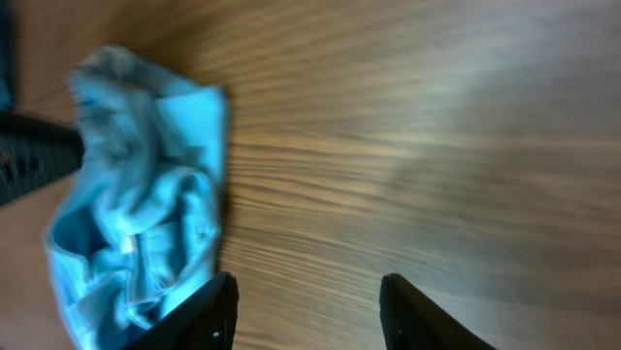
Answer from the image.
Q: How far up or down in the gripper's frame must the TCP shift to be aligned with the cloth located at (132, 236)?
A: down 69 mm
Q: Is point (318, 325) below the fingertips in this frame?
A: yes
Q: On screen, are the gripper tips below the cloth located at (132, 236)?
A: yes
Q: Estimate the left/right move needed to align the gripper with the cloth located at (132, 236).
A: left 132 mm
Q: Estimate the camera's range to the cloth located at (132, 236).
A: 235 mm
